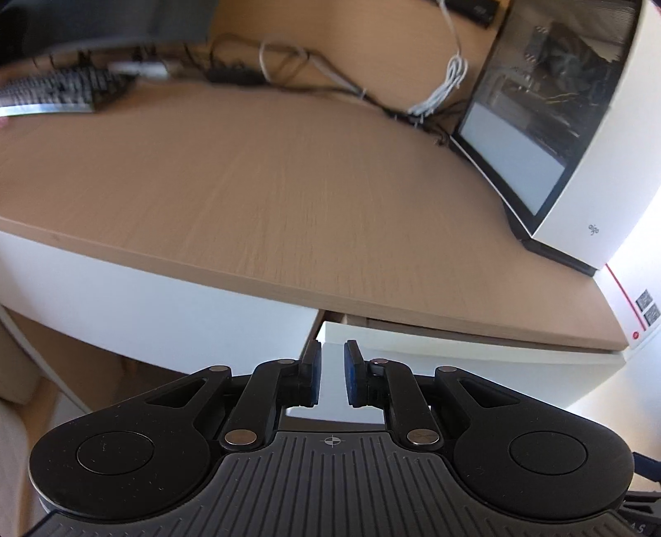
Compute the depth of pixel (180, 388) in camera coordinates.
That's 8.0 centimetres.
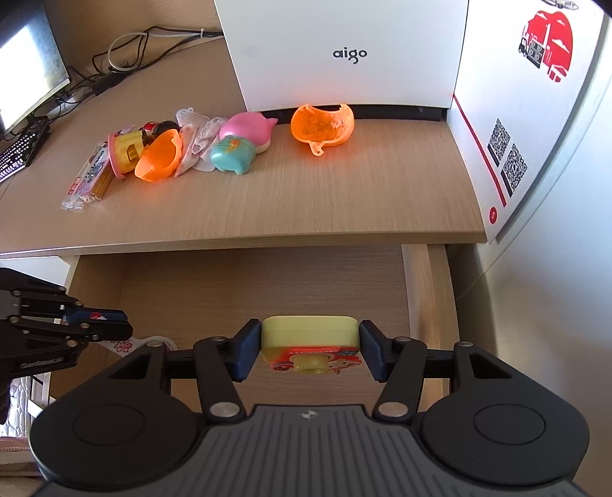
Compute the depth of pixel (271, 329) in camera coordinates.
That's 11.6 centimetres.
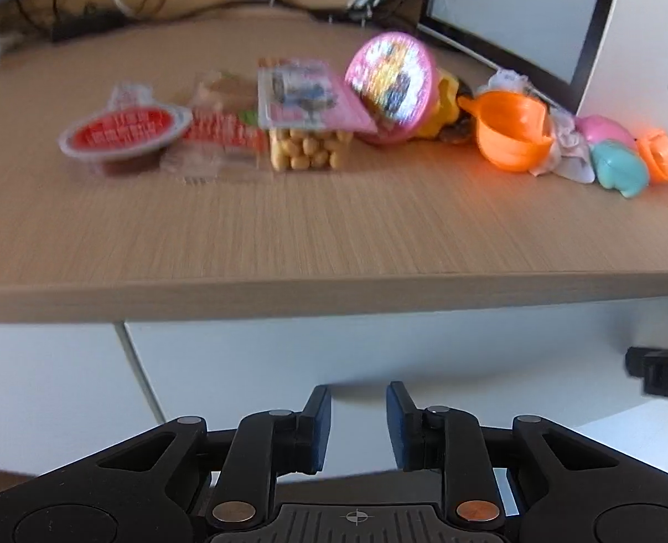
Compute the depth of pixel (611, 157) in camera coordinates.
That's 20.9 centimetres.
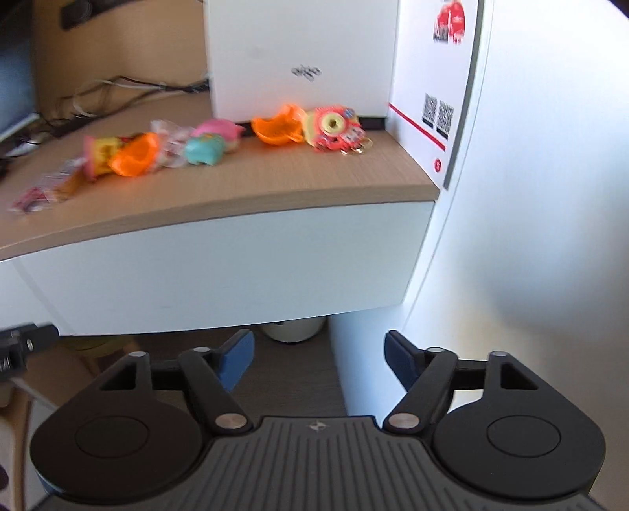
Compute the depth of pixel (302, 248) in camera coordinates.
That's 27.7 centimetres.
